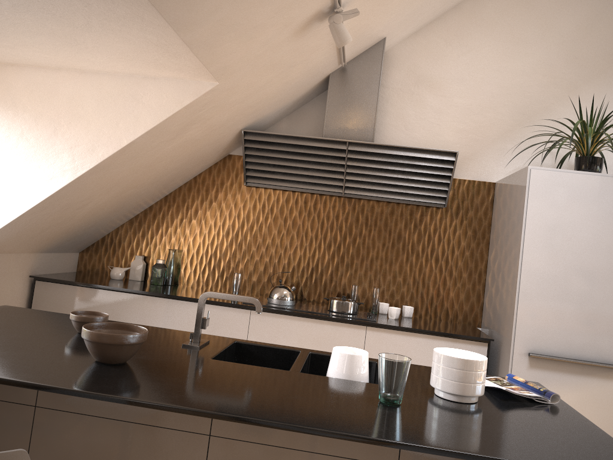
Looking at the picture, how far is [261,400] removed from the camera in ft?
4.98

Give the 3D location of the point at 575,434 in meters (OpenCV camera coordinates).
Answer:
(0.79, 0.67, 1.56)

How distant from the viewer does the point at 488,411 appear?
169 cm

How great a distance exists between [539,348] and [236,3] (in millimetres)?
2512

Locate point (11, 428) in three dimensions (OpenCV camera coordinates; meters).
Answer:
(-0.98, 0.74, 1.77)

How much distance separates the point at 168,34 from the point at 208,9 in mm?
206

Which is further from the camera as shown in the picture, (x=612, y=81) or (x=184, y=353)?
(x=612, y=81)

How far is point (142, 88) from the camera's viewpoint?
297cm

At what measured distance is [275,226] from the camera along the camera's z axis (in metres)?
4.10

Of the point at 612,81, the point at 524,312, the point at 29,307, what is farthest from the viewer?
the point at 612,81

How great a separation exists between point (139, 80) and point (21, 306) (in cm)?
181

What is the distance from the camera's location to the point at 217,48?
8.43 feet

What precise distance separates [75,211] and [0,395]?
70.2 inches

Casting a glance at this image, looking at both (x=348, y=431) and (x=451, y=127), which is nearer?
(x=348, y=431)

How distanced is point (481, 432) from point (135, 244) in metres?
3.32

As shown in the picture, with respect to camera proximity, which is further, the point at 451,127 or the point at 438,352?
the point at 451,127

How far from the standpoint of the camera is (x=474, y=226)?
3956 mm

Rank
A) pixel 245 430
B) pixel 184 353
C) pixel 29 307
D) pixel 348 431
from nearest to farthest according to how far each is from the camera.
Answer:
pixel 348 431, pixel 245 430, pixel 184 353, pixel 29 307

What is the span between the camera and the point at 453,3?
159 inches

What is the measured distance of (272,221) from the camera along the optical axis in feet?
13.5

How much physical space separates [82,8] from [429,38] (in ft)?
9.07

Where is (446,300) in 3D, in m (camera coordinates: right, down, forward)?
(1.04, 0.69, 3.93)

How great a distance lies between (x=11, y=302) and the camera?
347cm
